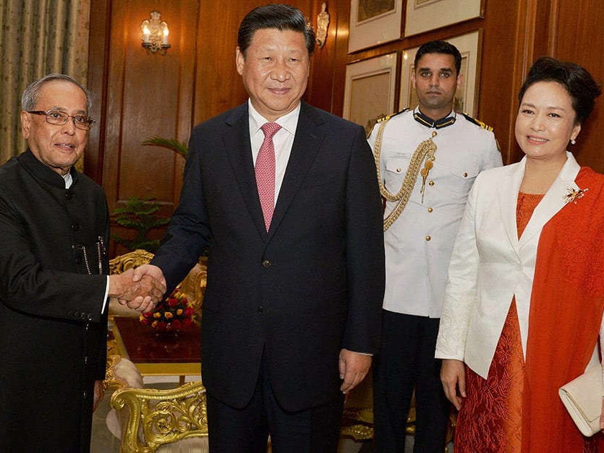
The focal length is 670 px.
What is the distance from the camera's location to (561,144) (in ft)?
6.44

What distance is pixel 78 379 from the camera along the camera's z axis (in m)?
1.88

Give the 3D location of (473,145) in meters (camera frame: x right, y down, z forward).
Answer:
(0.74, -0.35, 2.88)

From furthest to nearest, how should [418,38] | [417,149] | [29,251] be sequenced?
[418,38]
[417,149]
[29,251]

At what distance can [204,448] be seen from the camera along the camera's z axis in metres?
2.85

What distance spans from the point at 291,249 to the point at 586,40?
5.69ft

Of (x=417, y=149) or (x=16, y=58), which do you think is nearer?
(x=417, y=149)

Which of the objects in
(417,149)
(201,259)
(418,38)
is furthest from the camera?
(201,259)

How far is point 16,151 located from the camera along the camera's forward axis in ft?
21.4

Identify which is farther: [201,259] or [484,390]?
[201,259]

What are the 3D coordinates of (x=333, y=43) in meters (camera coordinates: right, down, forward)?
(0.30, -1.73, 6.33)

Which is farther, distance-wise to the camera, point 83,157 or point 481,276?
point 83,157

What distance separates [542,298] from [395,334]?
3.18 ft

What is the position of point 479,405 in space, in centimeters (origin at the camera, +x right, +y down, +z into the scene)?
(52, 53, 197)

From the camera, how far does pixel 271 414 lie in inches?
73.5

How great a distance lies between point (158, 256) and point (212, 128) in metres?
0.42

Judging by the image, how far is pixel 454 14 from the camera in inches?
154

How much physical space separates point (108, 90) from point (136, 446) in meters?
4.82

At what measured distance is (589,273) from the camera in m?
1.83

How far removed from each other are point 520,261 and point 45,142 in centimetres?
139

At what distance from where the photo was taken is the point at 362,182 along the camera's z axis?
6.23 ft

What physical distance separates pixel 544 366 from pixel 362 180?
0.72 m

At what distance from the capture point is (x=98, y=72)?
22.2 ft
